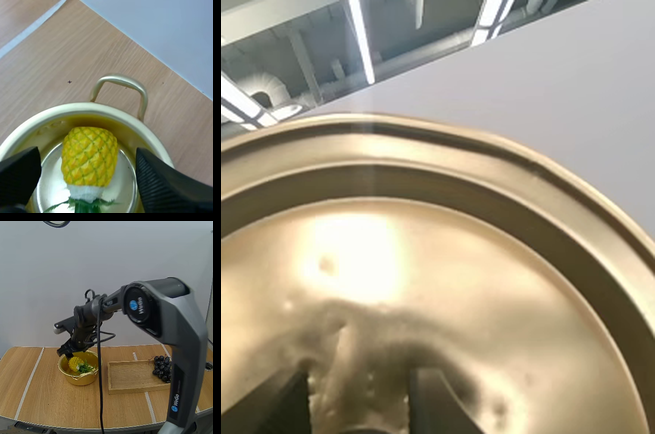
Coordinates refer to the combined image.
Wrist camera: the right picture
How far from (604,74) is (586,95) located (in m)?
0.018

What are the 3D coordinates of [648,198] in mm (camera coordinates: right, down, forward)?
(113, -10, 313)

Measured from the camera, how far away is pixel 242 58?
2.833 m

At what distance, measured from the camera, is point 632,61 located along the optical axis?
1.125 ft

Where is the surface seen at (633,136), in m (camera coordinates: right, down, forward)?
(0.109, -0.045, 0.326)

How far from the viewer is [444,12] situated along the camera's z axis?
3.278m

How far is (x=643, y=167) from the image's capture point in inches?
12.59

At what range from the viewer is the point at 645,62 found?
0.342 m

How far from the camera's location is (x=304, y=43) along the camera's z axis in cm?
300.8

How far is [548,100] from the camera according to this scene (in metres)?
0.335

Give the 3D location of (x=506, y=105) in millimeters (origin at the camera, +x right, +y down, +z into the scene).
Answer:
(39, -63, 334)

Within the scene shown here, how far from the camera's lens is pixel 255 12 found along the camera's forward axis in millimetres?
2564

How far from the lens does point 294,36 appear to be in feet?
9.586
